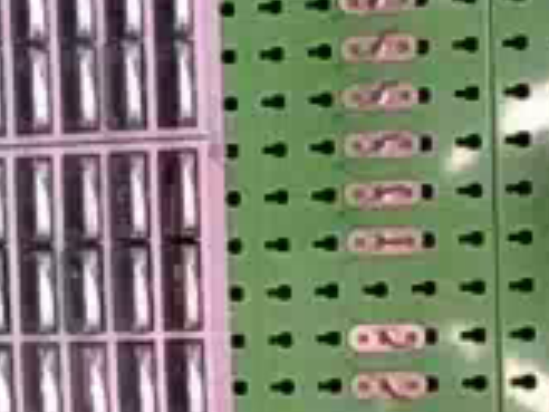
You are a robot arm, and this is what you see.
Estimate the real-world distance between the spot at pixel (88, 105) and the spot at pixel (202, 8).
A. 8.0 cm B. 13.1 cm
B
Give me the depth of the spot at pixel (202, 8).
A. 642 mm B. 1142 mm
A
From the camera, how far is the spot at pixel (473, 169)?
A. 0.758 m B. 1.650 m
A
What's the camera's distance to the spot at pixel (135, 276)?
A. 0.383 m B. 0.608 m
B
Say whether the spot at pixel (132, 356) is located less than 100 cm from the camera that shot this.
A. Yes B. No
A
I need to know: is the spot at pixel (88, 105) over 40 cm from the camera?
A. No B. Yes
B
